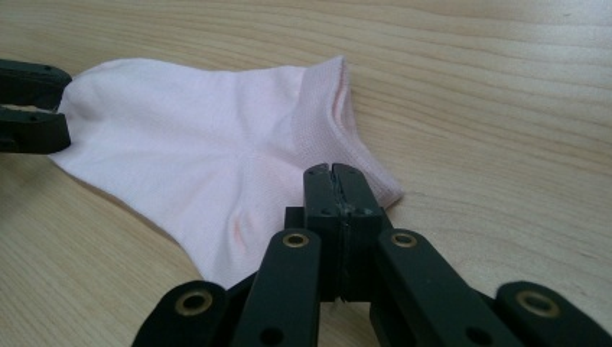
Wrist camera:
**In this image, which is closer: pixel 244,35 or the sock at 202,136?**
the sock at 202,136

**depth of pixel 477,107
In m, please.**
0.12 metres

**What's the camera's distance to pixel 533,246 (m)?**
0.09 metres

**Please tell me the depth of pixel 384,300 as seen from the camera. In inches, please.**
3 inches

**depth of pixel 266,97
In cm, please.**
13 centimetres

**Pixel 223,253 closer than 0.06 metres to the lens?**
no

